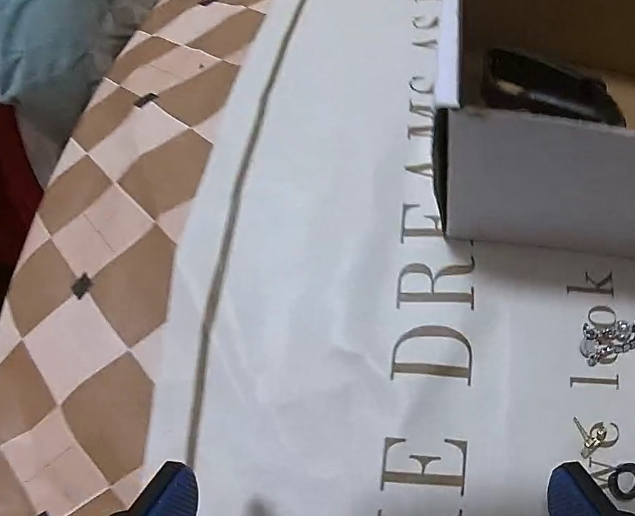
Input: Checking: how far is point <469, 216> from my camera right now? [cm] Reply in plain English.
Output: The depth at point <469, 216> is 14.1 cm.
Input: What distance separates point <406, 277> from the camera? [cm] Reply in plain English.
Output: The distance between the lens and point <406, 277> is 15.8 cm.
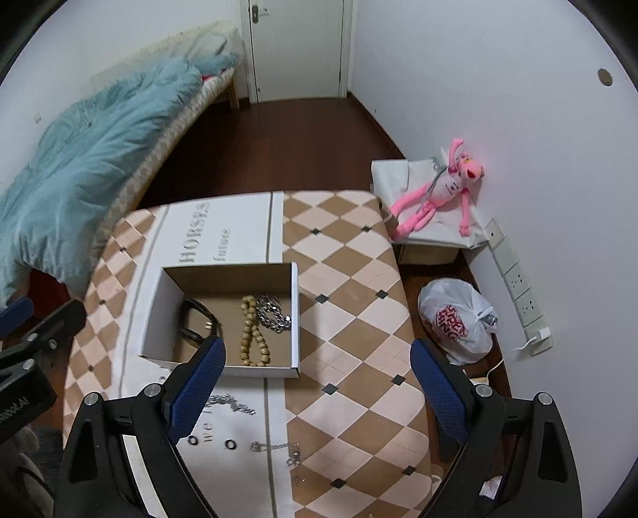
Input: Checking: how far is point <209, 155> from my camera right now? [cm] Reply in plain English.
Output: The depth at point <209, 155> is 135.1 cm.
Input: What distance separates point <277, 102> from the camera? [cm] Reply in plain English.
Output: The distance between the lens and point <277, 102> is 188.4 cm.
